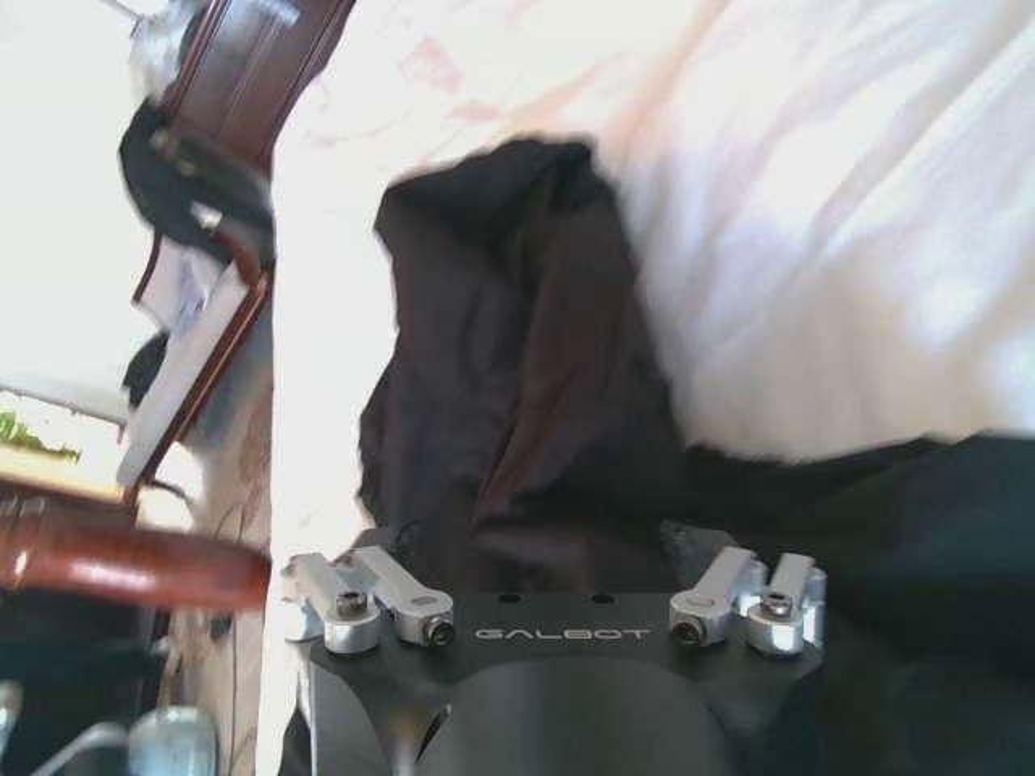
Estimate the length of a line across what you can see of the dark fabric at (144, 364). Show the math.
Actual size ≈ 41.1 cm
Edges: (129, 394), (161, 332)
Apparent size = sqrt((161 - 129)^2 + (394 - 332)^2) = 70 px
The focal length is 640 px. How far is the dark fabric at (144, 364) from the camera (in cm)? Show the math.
Distance = focal length * actual size / apparent size = 640 * 41.1 / 70 = 375.8 cm
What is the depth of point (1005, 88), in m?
0.26
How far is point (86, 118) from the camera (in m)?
3.01
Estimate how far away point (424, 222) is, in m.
0.36
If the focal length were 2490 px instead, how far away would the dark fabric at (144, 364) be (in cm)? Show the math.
Distance = focal length * actual size / apparent size = 2490 * 41.1 / 70 = 1462.0 cm
